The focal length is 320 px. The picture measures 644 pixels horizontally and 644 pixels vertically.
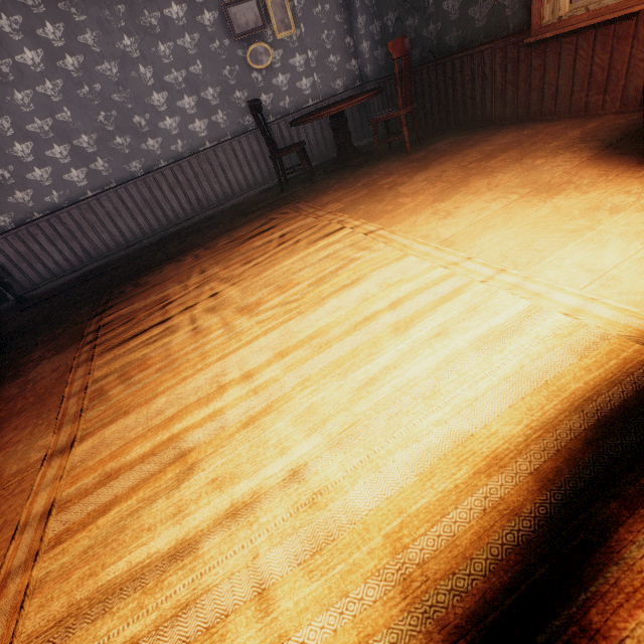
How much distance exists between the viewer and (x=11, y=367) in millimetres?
2885

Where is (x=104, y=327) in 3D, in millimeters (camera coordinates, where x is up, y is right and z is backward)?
(-49, -1916, -2832)

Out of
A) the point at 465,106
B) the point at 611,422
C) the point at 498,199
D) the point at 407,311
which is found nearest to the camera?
the point at 611,422

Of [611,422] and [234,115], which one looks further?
[234,115]

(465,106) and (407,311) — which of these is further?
(465,106)

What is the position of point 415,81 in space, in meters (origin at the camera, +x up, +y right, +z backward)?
(3.68, 1.42, -4.92)

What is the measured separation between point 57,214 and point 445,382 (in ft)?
20.0

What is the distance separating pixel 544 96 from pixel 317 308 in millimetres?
3774

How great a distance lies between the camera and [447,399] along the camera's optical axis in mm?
1190

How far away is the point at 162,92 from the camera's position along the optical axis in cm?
487

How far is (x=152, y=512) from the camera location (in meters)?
1.21

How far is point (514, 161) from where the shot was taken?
2.95 m

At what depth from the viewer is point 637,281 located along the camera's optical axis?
1.41m

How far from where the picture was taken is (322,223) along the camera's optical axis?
10.3ft

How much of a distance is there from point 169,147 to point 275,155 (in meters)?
1.94

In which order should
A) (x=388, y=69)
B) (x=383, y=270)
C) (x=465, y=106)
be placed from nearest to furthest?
(x=383, y=270) < (x=465, y=106) < (x=388, y=69)

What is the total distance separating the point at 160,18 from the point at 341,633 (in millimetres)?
6686

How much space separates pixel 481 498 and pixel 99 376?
7.68ft

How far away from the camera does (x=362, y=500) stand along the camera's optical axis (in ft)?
3.31

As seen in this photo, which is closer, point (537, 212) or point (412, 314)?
point (412, 314)

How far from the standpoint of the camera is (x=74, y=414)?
6.33 feet

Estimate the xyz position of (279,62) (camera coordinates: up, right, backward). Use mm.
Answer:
(4303, -710, -5348)

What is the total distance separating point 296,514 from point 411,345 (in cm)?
82
